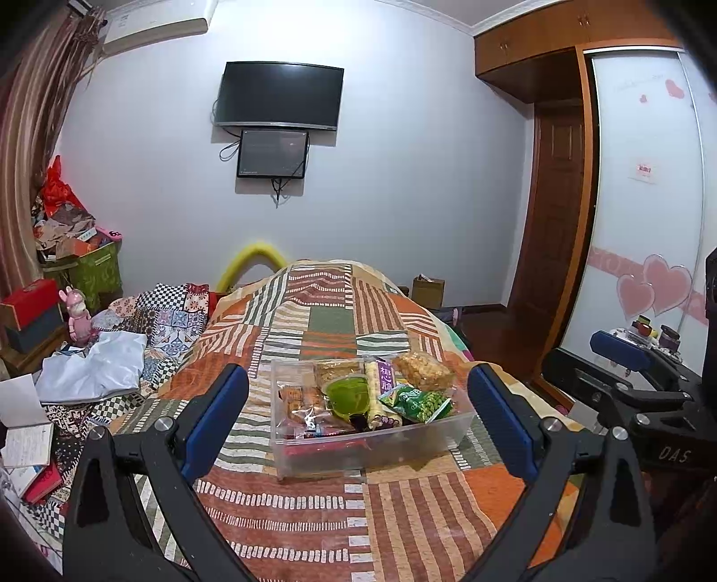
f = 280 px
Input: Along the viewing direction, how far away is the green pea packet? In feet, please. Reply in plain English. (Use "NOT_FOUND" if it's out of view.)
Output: 1 foot, roughly.
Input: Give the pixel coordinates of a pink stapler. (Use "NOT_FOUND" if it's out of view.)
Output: NOT_FOUND
